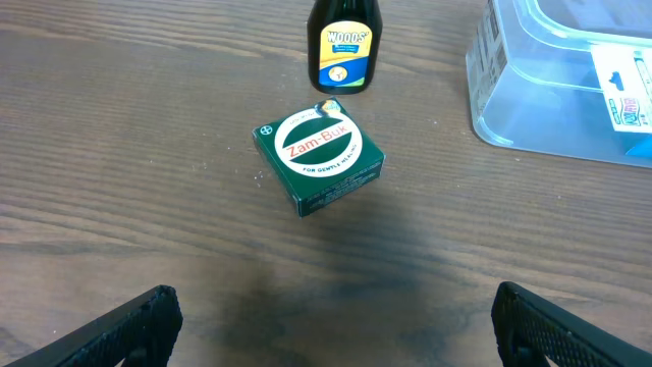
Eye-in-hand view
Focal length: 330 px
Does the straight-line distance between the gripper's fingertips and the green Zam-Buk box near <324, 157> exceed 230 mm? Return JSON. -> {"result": false}
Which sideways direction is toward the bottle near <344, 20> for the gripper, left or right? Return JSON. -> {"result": "right"}
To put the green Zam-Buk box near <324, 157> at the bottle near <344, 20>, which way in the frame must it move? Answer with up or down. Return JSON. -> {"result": "up"}
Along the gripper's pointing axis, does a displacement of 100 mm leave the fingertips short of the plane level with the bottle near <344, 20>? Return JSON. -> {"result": true}
